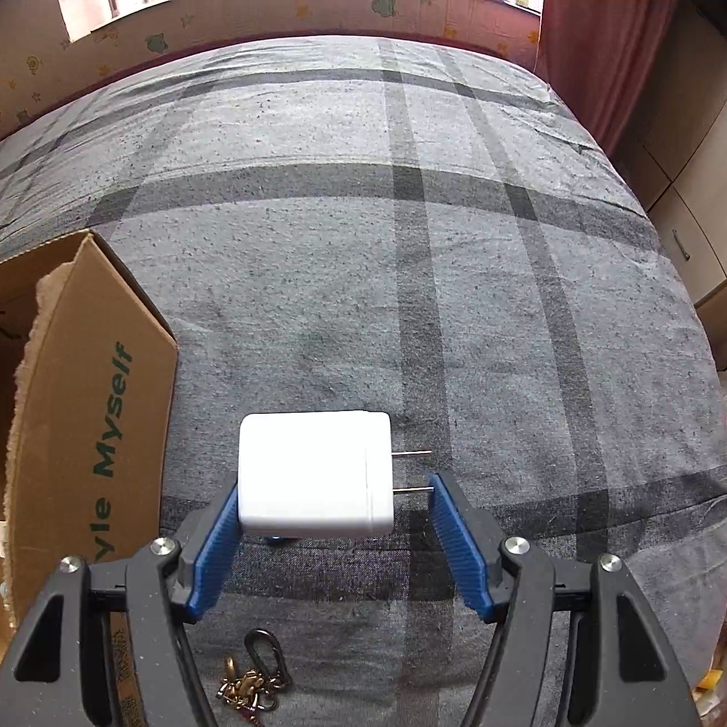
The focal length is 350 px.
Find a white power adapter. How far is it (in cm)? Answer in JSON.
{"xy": [314, 473], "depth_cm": 10.3}
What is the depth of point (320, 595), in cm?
16.9
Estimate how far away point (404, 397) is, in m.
0.21
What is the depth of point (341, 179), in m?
0.27
